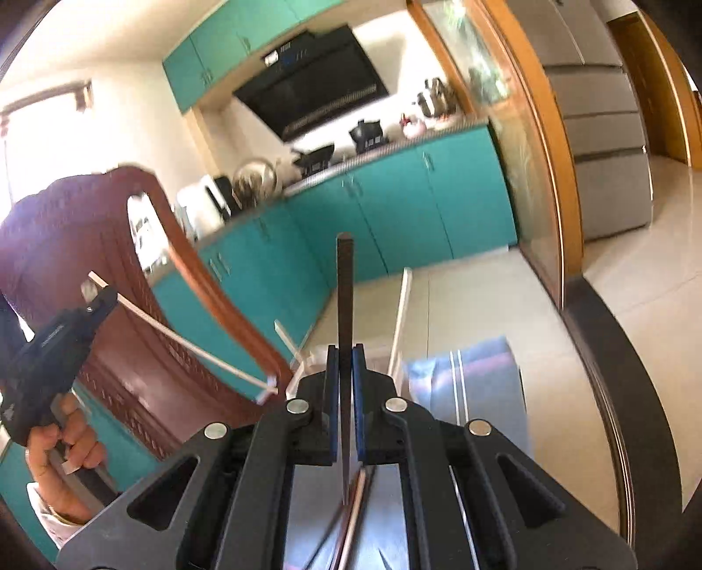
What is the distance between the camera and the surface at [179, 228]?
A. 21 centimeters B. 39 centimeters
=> B
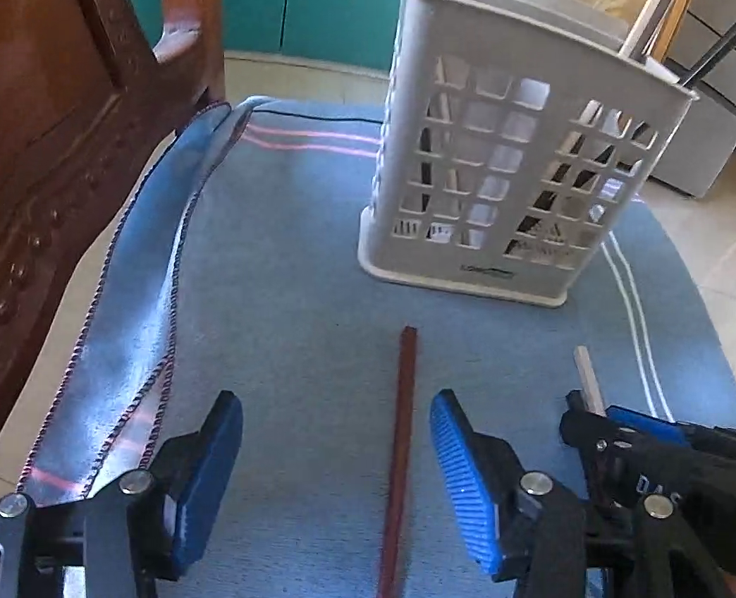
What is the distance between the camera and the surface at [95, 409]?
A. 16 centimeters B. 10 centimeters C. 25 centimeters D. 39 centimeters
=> A
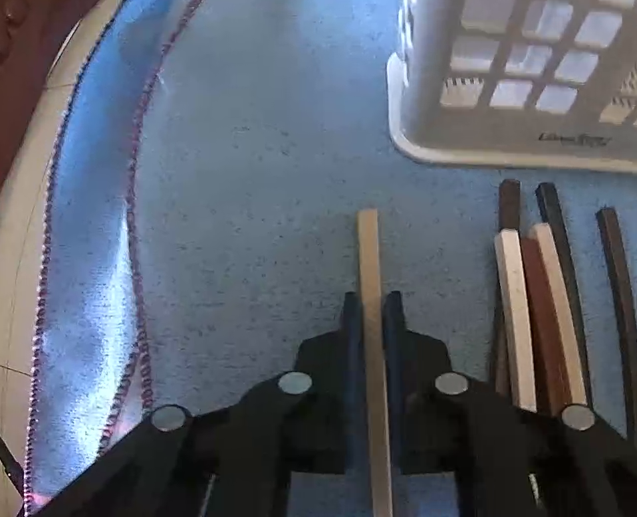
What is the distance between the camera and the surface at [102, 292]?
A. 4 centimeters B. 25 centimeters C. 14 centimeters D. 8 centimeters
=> C
